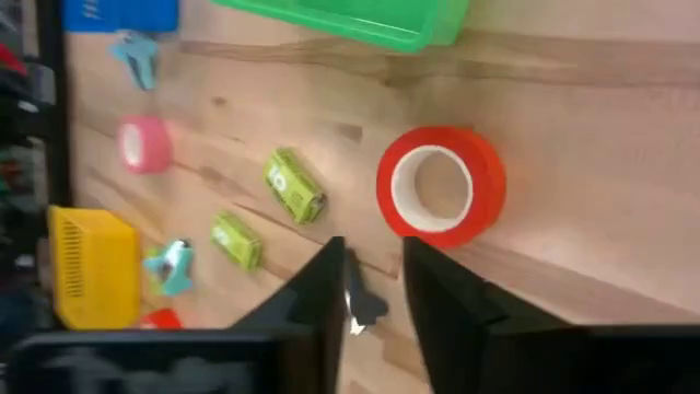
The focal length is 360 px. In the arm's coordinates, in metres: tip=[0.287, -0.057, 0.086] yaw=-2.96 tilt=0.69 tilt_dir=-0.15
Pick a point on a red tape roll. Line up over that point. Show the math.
Red tape roll: at (443, 186)
Spot straight below the gripper: (472, 215)
Offset right in the picture: about -0.024 m
Offset up in the picture: about 0.010 m
Picture right, in the arm's axes = (cos(yaw), sin(yaw)) = (cos(-2.96), sin(-2.96)) = (-0.984, -0.181)
Picture up, in the arm's axes = (-sin(yaw), cos(yaw)) = (0.181, -0.984)
Move = offset right * picture right + offset up * picture up = -0.024 * (-0.984, -0.181) + 0.010 * (0.181, -0.984) = (0.025, -0.005) m
Target = tip + move = (0.287, -0.057) + (0.025, -0.005) = (0.312, -0.062) m
Length of the move = sqrt(0.025^2 + (-0.005)^2) = 0.025 m
Lined up before the move (within 0.02 m)? 0.025 >= 0.02, so no
